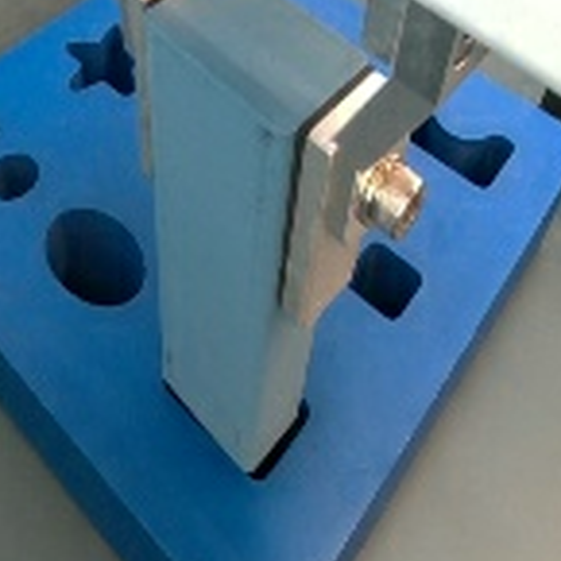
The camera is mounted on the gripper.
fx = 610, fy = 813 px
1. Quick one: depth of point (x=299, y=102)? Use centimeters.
11.8 centimeters
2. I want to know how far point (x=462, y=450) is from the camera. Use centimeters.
25.5 centimeters
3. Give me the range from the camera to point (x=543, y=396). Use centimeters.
27.4 centimeters
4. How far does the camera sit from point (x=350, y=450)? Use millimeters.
193 millimeters
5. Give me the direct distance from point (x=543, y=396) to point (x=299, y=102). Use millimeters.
201 millimeters
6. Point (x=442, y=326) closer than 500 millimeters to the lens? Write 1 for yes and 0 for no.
1
